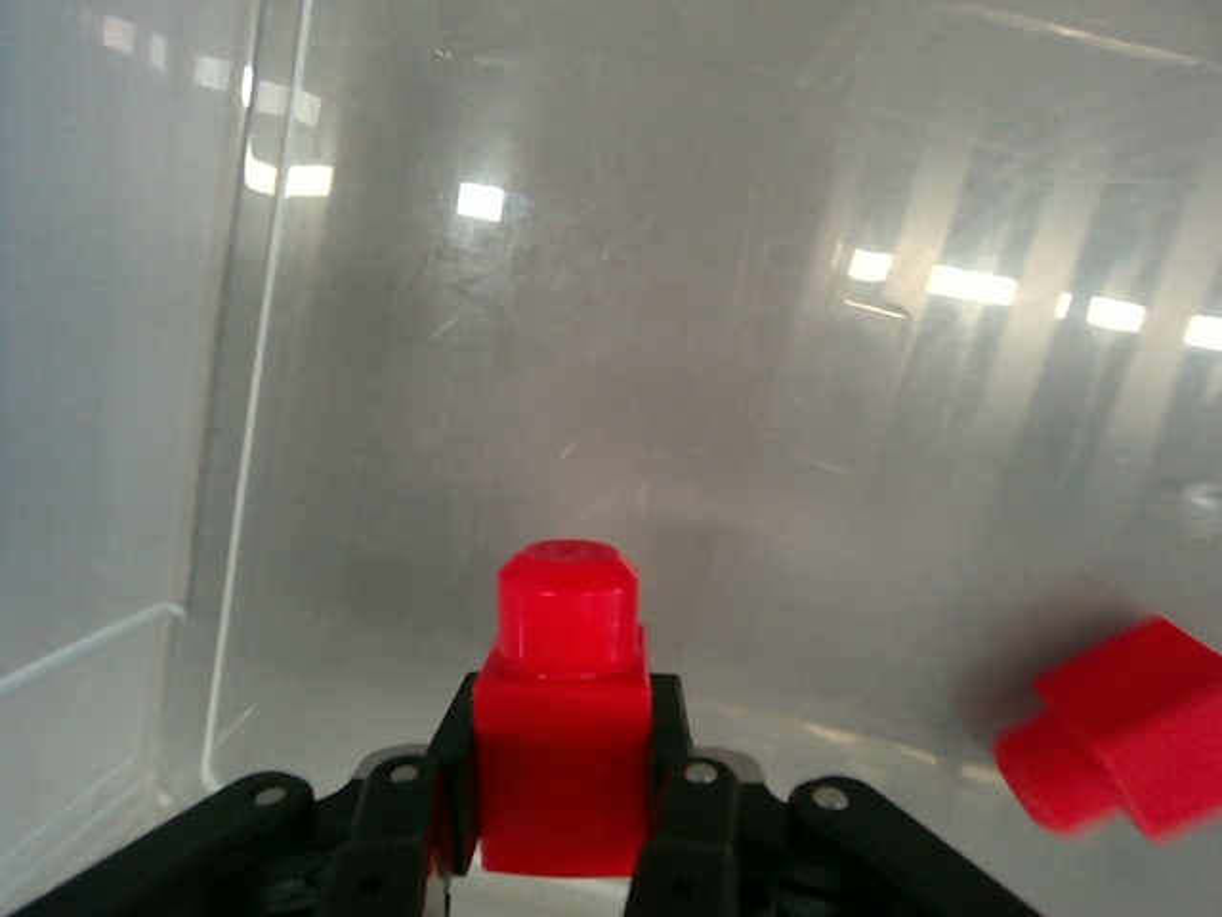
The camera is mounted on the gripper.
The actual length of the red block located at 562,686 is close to 59 mm.
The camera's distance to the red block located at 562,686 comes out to 126 mm.
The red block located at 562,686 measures 30 mm across.
